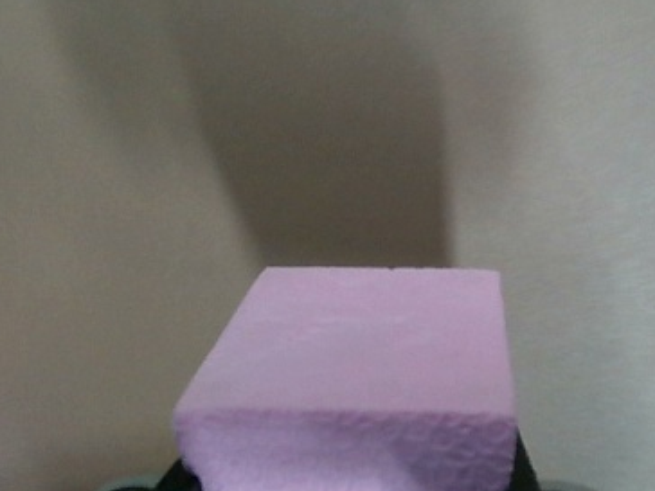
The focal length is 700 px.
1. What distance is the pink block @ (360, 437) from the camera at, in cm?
12.2 centimeters
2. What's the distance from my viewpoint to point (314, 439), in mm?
123 millimeters
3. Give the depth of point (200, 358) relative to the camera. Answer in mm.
266 millimeters
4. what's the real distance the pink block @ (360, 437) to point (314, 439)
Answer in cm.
0.8 centimeters
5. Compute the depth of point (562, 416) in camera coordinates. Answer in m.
0.239 meters
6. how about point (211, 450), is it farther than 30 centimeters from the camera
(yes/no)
no
